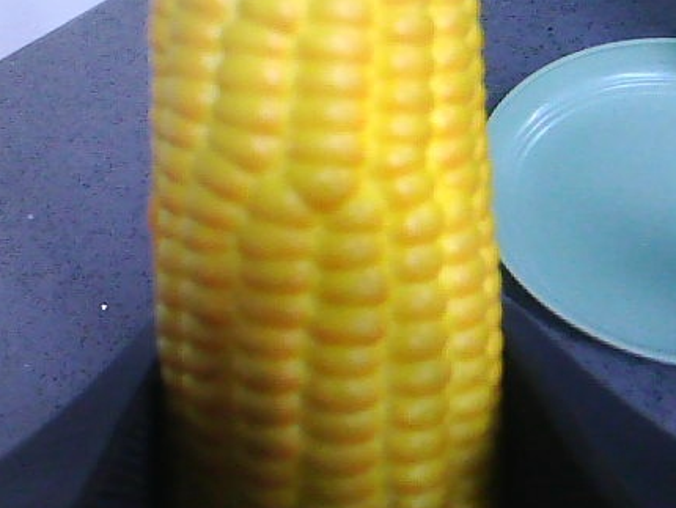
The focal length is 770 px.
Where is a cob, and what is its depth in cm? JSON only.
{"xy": [329, 340], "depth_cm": 8.8}
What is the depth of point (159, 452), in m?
0.095
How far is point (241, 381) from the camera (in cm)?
9.0
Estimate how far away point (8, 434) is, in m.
0.380
